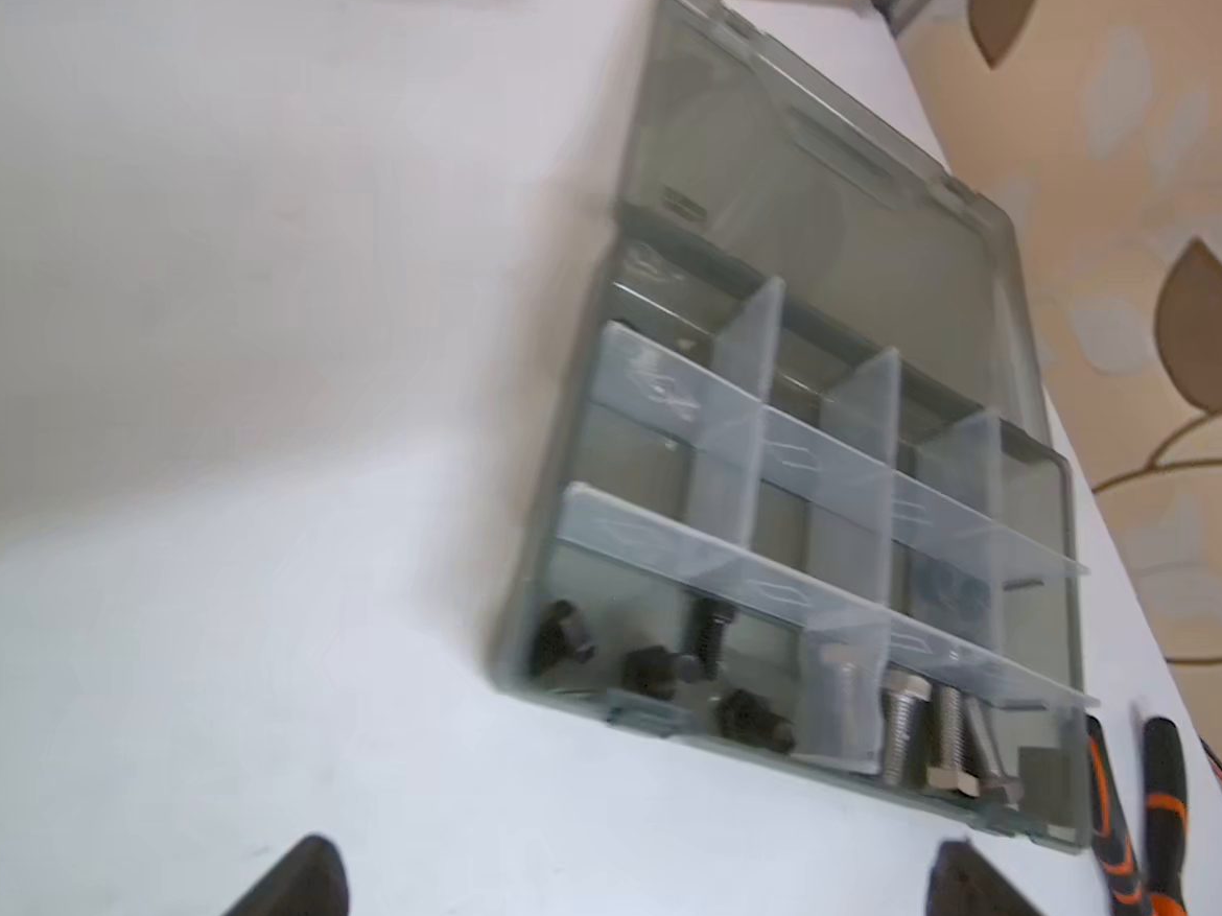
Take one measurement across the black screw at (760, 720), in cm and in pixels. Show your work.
Actual size: about 3.4 cm
Opposite edges: (718, 708), (793, 731)
Apparent size = sqrt((793 - 718)^2 + (731 - 708)^2) = 78 px
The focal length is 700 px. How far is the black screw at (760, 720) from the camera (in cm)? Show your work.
Depth = focal length * actual size / apparent size = 700 * 3.4 / 78 = 30.5 cm
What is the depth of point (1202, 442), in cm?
50.4
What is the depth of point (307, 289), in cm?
27.8
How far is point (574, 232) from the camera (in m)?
0.348
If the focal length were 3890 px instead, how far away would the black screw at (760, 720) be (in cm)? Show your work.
Depth = focal length * actual size / apparent size = 3890 * 3.4 / 78 = 169.6 cm
